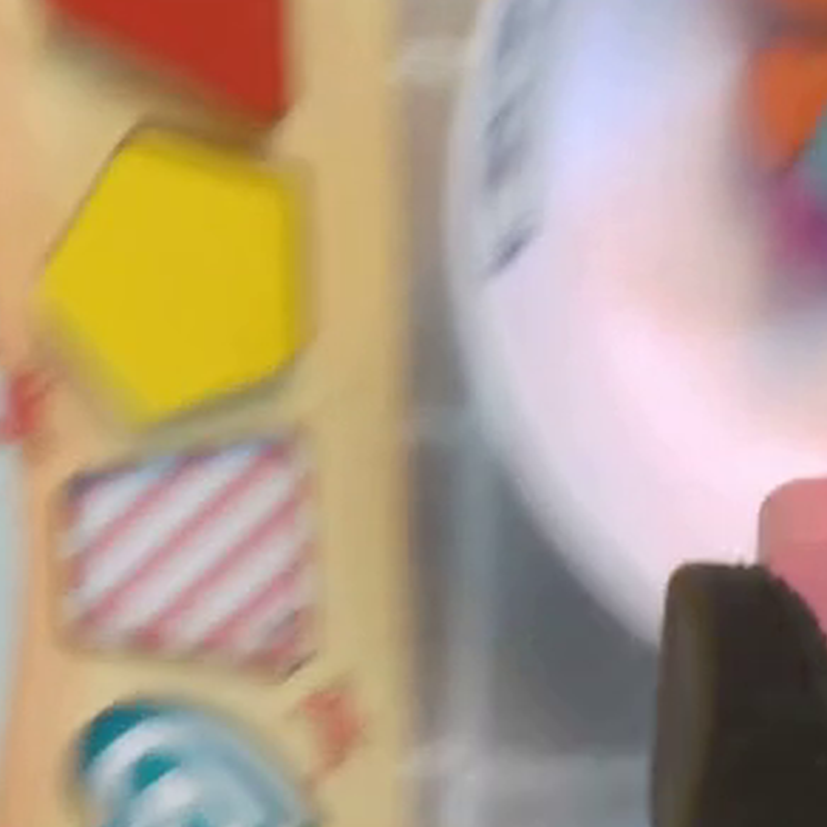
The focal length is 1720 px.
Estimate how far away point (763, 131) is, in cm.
22.3
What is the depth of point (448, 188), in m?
0.229
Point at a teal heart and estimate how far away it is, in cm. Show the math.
Location: (205, 822)
Edge pixels: (100, 822), (312, 822)
Size in the image = 312 - 100 = 212 px
Real size ≈ 3.0 cm
Depth = focal length * real size / size in the image = 1720 * 3.0 / 212 = 24.3 cm
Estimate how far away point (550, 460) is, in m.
0.199
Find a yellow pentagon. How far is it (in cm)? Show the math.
Location: (174, 276)
Edge pixels: (119, 397), (260, 161)
Size in the image = sqrt((260 - 119)^2 + (397 - 161)^2) = 275 px
Real size ≈ 3.7 cm
Depth = focal length * real size / size in the image = 1720 * 3.7 / 275 = 23.1 cm
